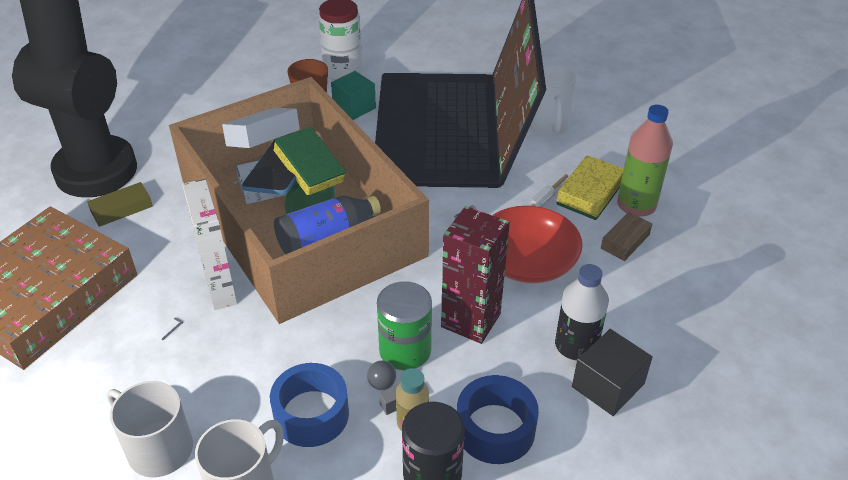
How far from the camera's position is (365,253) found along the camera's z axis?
1.29 m

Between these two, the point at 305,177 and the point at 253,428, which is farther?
the point at 305,177

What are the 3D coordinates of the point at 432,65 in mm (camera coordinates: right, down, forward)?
(17, -352, 1764)

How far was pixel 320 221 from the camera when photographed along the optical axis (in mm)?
1308

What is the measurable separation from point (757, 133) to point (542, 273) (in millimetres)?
561

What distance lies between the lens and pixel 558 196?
1.45 metres

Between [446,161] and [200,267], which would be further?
[446,161]

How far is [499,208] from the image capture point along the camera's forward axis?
145.9 centimetres

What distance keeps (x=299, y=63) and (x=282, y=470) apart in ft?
2.64

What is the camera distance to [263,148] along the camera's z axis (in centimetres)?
154.6

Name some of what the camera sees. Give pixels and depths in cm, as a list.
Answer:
- bowl [539, 244]: 139.2 cm
- block [626, 236]: 137.6 cm

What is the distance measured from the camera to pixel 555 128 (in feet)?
5.07

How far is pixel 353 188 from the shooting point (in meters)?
1.49

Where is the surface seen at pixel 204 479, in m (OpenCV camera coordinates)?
(-0.249, 0.272, 0.990)

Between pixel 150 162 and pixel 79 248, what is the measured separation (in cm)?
28.4

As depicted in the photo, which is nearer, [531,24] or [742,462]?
[742,462]

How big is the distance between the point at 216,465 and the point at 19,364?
1.170 feet

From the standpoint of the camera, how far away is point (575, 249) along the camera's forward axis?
1353mm
